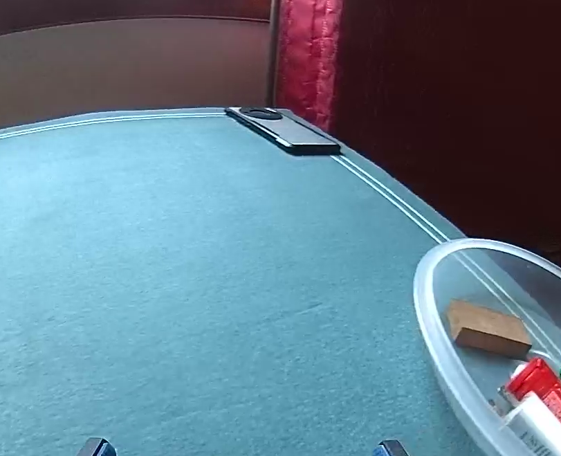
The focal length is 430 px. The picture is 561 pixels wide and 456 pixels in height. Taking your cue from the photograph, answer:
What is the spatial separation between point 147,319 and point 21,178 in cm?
22.7

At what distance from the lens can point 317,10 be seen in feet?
1.824

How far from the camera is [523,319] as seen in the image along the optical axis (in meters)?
0.297

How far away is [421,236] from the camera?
0.372 metres

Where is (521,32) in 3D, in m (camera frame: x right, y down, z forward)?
(0.443, -0.390, 0.646)

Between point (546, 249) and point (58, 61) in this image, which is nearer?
point (58, 61)

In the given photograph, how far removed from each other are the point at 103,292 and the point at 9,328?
0.198 ft

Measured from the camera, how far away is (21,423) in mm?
151

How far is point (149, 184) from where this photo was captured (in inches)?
14.03

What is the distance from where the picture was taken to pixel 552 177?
0.940 metres

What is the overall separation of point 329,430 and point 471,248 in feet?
0.622

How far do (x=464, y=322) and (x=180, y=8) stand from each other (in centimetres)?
63.7

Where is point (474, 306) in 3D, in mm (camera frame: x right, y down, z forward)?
(134, 47, 270)

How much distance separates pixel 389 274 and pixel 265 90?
0.549 metres

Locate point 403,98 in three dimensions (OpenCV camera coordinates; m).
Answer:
(0.183, -0.200, 0.605)

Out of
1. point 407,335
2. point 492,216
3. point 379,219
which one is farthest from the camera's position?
point 492,216

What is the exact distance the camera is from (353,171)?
469 millimetres

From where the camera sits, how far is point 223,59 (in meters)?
0.704

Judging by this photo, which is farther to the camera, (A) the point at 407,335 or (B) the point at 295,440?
(A) the point at 407,335

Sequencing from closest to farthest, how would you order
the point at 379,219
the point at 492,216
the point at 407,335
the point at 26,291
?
the point at 26,291 < the point at 407,335 < the point at 379,219 < the point at 492,216

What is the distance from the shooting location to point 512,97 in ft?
2.349

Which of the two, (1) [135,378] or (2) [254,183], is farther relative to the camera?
(2) [254,183]

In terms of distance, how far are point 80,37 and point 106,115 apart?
0.201m
